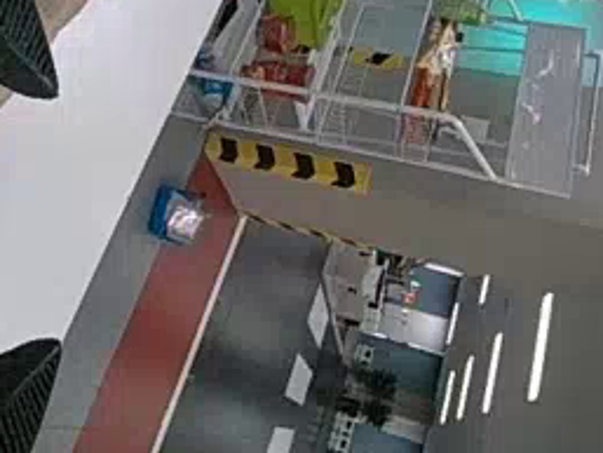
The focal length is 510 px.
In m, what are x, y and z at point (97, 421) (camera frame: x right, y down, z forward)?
(-0.885, 0.843, 2.142)

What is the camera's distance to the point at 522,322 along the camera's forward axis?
7294 mm

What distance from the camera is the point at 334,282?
7.494 meters

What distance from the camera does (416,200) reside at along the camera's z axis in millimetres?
2254

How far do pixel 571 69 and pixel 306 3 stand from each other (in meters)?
0.946

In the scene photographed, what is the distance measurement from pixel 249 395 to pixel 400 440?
7.372 meters

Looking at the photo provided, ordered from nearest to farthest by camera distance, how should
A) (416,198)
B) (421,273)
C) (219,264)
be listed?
(416,198) → (219,264) → (421,273)

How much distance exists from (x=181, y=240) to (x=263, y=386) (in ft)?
10.577

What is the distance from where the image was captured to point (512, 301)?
26.609 ft

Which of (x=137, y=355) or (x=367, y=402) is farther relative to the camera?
(x=367, y=402)

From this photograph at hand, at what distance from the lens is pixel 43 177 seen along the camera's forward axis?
33.4 centimetres

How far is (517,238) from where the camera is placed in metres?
2.311

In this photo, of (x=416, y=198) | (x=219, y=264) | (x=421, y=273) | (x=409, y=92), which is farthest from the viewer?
(x=421, y=273)

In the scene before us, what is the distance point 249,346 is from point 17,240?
401.4 cm

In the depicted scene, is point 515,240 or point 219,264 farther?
point 219,264

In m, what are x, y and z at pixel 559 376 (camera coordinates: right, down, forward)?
(2.550, 1.494, 5.302)

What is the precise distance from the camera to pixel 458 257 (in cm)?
267.6

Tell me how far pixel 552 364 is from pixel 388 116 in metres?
4.406

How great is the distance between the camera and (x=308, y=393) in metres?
8.016

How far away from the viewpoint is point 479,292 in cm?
924.0

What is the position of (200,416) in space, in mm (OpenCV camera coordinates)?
(-687, 1281, 3402)

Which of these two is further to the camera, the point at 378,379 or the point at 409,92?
the point at 378,379

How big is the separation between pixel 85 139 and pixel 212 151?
6.939 feet
